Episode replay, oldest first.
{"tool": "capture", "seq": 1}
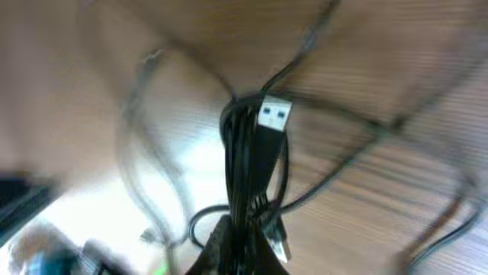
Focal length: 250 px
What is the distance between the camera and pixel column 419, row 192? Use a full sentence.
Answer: The camera depth at pixel column 419, row 192 is 131mm.
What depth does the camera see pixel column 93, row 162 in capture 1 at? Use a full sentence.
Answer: The picture puts pixel column 93, row 162 in capture 1 at a depth of 423mm.
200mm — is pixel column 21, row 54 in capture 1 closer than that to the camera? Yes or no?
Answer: No
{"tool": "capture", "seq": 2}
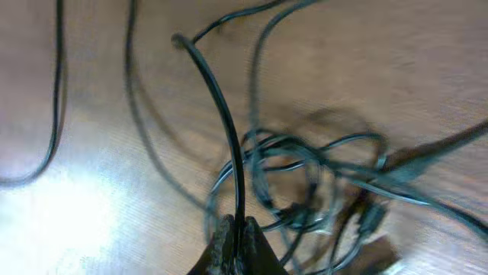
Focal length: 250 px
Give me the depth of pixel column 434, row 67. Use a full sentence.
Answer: The distance between the camera and pixel column 434, row 67 comes out to 150mm.
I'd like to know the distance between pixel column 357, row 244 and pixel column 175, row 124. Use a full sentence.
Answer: Measured point to point, pixel column 357, row 244 and pixel column 175, row 124 are 148mm apart.
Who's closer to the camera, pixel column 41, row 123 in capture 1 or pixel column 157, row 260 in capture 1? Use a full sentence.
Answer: Looking at pixel column 41, row 123 in capture 1 and pixel column 157, row 260 in capture 1, the camera sits closer to pixel column 157, row 260 in capture 1.
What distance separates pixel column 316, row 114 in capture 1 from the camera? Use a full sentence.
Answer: Pixel column 316, row 114 in capture 1 sits 153mm from the camera.
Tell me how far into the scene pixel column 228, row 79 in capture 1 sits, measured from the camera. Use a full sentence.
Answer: Pixel column 228, row 79 in capture 1 has a depth from the camera of 187mm.
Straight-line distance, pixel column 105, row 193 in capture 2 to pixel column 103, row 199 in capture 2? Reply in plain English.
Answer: Straight-line distance, pixel column 105, row 193 in capture 2 to pixel column 103, row 199 in capture 2: 6mm.
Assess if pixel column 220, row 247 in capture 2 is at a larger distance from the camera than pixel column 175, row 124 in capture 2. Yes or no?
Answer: No
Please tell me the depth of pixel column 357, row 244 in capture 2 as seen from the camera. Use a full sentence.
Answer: The distance between the lens and pixel column 357, row 244 in capture 2 is 158mm.
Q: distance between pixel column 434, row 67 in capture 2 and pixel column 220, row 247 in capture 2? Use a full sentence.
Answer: As the crow flies, pixel column 434, row 67 in capture 2 to pixel column 220, row 247 in capture 2 is 165mm.
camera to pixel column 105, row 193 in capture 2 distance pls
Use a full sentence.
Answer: In camera coordinates, pixel column 105, row 193 in capture 2 has a depth of 197mm.
